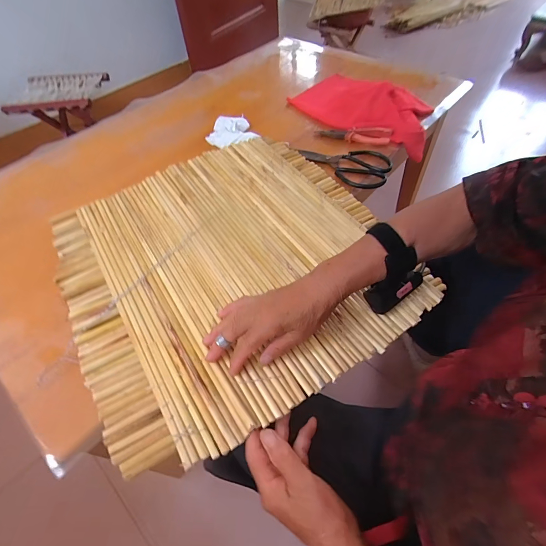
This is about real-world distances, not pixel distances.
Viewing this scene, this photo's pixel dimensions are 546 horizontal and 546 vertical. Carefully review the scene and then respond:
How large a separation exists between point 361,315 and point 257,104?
60.0 cm

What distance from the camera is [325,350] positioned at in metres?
0.379

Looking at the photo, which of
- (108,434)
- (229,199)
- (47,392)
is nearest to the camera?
(108,434)

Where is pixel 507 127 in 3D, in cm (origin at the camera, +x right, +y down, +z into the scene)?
(97.7, -60.8, 134.7)

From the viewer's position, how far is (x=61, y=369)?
1.320 feet

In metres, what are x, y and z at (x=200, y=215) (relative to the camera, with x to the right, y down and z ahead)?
(-0.114, -0.091, 0.511)

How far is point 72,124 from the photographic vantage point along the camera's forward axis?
120.9 centimetres

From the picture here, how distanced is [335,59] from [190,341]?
0.803 meters

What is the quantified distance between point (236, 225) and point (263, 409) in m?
0.276

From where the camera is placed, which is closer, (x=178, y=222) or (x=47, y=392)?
(x=47, y=392)

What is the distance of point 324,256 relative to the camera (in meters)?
0.466

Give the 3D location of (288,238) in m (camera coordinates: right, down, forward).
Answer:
(0.024, -0.052, 0.484)

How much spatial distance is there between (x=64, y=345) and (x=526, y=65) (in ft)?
6.396

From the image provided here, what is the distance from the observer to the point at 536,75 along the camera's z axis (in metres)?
1.365

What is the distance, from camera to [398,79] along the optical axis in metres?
0.762

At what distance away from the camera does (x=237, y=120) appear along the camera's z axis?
2.261ft

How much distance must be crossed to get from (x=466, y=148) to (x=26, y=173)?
4.883ft

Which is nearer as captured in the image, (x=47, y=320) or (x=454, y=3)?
(x=47, y=320)

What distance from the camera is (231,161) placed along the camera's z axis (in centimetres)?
58.7

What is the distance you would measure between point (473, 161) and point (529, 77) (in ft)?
1.416

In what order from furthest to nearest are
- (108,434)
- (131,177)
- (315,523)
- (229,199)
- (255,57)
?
(255,57) → (131,177) → (229,199) → (108,434) → (315,523)

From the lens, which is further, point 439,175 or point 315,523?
point 439,175

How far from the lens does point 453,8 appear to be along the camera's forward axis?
5.395 feet
